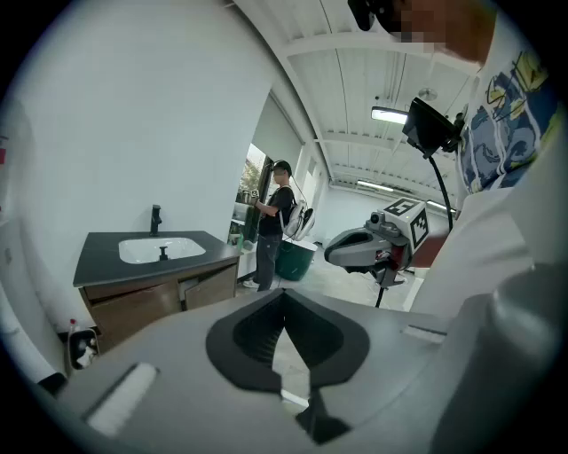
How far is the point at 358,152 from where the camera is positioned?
2.594 m

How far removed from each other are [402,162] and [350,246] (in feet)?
11.760

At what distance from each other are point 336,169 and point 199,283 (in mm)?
4229

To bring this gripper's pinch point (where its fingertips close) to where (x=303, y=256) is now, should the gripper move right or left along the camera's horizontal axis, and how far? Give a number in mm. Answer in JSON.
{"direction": "right", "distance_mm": 261}

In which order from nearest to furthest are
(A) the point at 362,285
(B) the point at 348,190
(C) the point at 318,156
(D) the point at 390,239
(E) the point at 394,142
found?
(D) the point at 390,239 < (E) the point at 394,142 < (A) the point at 362,285 < (C) the point at 318,156 < (B) the point at 348,190

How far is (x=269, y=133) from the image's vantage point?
1555 millimetres

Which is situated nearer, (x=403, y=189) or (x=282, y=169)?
(x=282, y=169)

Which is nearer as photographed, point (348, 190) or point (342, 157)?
point (342, 157)

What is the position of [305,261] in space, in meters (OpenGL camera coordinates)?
(0.301, -0.505, -1.849)

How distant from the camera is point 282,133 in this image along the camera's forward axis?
1.801 meters

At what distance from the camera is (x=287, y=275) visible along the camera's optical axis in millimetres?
1952

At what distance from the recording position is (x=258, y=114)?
1.087 meters

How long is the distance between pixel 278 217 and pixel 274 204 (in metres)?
0.146

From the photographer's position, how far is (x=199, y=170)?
2.663ft

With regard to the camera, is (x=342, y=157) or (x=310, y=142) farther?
(x=342, y=157)

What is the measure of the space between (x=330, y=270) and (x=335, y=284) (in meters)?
0.528

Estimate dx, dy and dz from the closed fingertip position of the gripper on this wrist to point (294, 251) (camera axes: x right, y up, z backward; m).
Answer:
(0.125, -0.301, -1.703)

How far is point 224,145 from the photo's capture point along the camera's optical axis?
0.923 meters

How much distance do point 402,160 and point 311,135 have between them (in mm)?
2054

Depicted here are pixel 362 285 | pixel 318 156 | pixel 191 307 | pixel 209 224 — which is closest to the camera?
pixel 191 307

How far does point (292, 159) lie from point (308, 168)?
0.683 meters

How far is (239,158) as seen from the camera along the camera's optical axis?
1.090m

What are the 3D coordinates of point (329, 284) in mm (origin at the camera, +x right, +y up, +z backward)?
(773, -1005, -2119)

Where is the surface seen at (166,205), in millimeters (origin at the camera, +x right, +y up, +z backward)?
(-739, 128, -673)

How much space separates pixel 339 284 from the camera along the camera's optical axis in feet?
7.140

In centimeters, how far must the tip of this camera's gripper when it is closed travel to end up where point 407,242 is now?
16.9

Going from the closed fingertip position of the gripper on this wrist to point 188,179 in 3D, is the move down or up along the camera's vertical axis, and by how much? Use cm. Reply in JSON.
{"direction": "up", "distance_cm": 36.5}
